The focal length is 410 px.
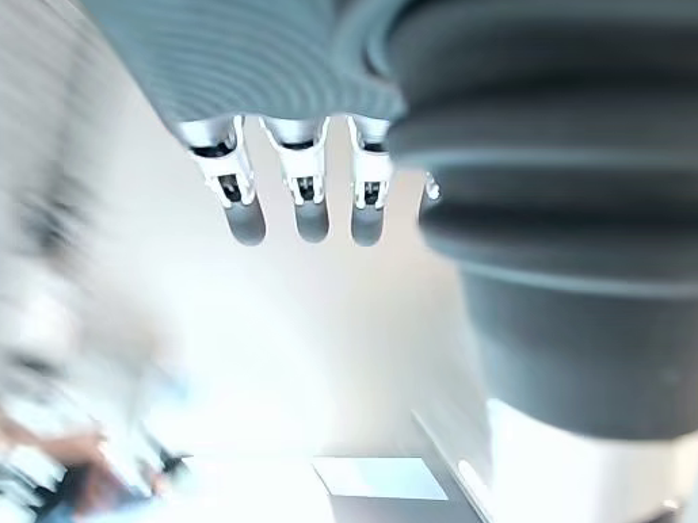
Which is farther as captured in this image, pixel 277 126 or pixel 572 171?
pixel 277 126

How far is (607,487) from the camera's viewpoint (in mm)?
74

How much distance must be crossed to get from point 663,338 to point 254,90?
0.087 m

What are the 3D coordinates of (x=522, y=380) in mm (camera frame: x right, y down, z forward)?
(32, 22, 77)

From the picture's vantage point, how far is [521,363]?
0.076 meters

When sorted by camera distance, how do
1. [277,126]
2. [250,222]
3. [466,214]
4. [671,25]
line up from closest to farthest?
1. [671,25]
2. [466,214]
3. [277,126]
4. [250,222]

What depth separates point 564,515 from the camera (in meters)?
0.080

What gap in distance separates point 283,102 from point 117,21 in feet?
0.111

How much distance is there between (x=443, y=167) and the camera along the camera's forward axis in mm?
72

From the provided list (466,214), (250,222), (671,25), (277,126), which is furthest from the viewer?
(250,222)

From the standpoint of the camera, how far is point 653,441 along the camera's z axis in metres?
0.070

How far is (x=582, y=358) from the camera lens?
69mm

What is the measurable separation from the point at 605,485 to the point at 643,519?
0.010 m

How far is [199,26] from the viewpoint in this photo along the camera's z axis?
7.6 cm

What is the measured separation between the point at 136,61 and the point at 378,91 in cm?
5.1

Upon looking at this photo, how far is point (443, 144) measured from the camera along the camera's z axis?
0.214ft

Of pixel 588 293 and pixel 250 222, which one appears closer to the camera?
pixel 588 293

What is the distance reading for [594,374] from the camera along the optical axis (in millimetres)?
69

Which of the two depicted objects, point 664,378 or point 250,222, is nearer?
point 664,378

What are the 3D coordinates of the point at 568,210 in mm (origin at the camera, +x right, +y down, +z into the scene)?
(32, -7, 62)

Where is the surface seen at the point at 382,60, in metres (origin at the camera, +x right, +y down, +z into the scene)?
(0.006, -0.036, 0.075)

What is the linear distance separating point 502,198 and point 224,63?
2.32 inches

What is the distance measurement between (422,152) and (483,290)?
1.12 inches
